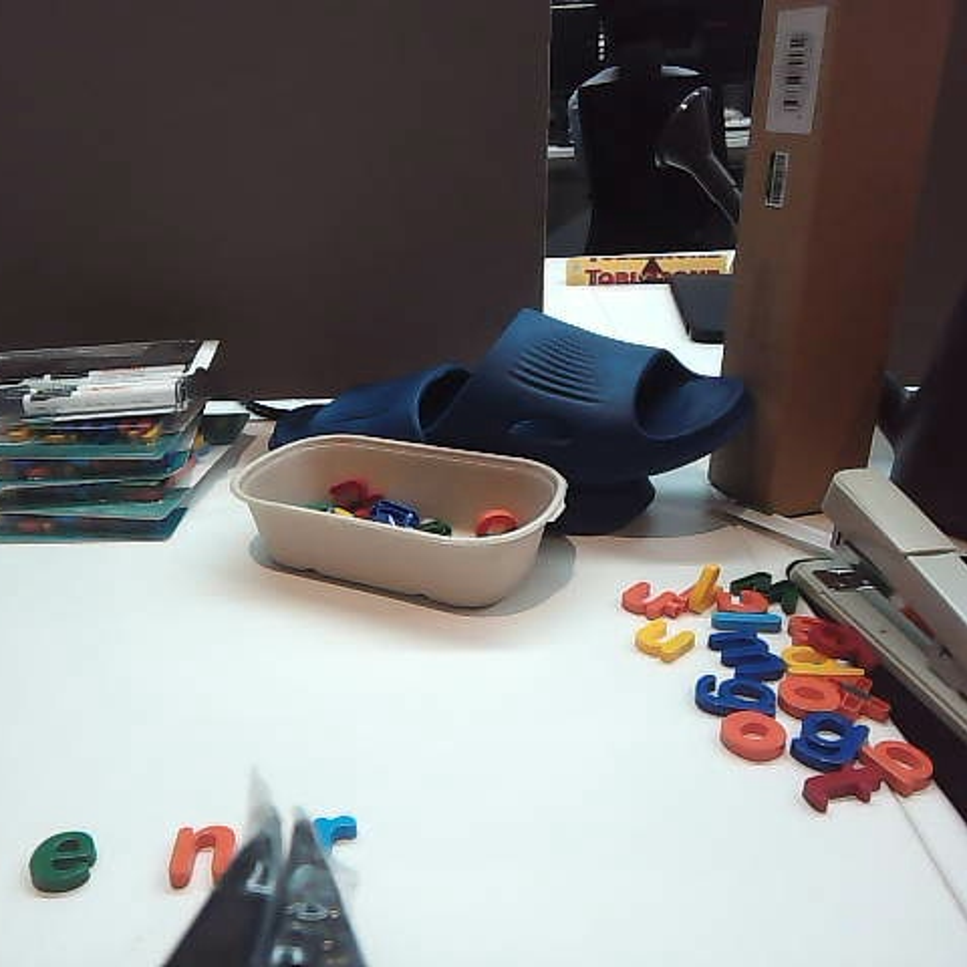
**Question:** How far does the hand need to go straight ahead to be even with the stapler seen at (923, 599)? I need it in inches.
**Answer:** 10 in more.

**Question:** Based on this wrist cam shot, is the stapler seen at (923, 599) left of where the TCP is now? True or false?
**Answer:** False.

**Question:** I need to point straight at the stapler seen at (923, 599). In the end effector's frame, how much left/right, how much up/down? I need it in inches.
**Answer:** You'd move 9 in right and 7 in down.

